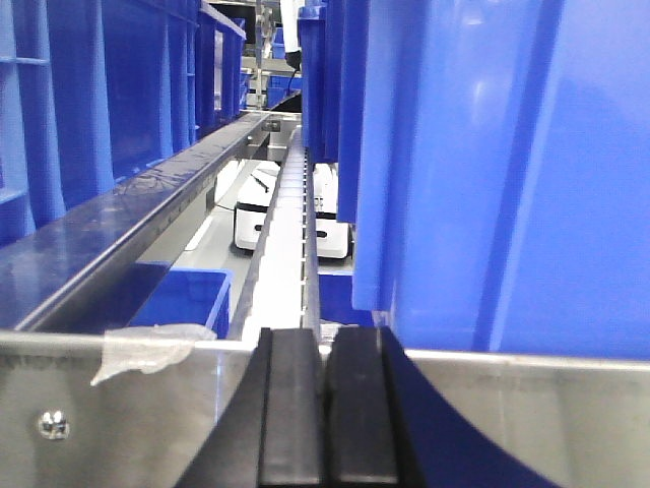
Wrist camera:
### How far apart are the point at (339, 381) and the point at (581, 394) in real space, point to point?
5.7 in or so.

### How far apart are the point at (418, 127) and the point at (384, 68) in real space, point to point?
1.4 in or so.

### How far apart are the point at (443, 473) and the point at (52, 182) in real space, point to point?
10.4 in or so.

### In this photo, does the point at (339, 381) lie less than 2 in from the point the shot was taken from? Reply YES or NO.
NO

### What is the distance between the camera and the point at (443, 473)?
That's 2.6 in.

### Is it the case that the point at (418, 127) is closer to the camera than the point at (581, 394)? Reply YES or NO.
YES

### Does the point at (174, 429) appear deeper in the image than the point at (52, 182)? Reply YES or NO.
NO

